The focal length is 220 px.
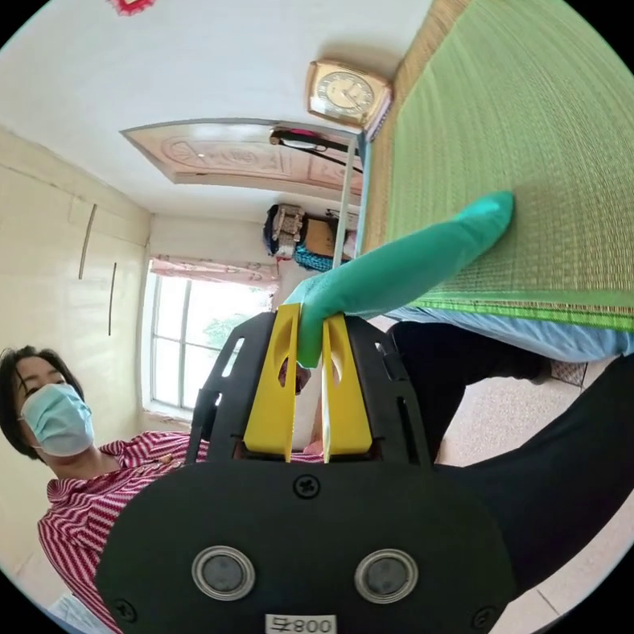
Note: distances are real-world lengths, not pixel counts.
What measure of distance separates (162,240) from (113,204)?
95.7 cm

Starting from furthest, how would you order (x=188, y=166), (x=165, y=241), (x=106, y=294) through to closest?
1. (x=165, y=241)
2. (x=106, y=294)
3. (x=188, y=166)

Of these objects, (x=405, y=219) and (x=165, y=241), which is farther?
(x=165, y=241)

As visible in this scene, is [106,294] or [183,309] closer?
[106,294]

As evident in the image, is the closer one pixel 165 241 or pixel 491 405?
pixel 491 405

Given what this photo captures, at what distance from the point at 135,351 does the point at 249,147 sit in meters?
3.32

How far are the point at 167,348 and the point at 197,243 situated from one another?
1.75m

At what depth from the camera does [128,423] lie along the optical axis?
2599 mm

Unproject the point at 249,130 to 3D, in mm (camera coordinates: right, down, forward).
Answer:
(-419, -1204, 1100)

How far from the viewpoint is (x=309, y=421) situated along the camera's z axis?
3.15m

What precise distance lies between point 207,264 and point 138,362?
2001 millimetres

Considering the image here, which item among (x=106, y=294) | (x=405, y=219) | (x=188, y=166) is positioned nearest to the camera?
(x=405, y=219)

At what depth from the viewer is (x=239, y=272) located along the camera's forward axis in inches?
111.23

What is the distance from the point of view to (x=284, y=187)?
1.93 meters

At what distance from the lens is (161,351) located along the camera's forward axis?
3072 mm

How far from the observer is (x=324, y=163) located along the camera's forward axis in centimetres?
149.5

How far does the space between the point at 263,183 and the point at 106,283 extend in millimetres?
2273

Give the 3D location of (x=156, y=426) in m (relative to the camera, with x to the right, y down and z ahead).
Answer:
(-2.666, 1.854, 2.889)

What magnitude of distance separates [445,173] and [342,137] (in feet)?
3.27

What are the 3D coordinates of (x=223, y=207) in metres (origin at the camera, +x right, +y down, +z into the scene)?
(-1.166, -1.375, 2.458)

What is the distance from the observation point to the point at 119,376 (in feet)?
7.95

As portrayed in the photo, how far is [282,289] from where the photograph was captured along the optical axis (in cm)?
296.9

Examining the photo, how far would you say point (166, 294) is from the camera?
9.761 ft
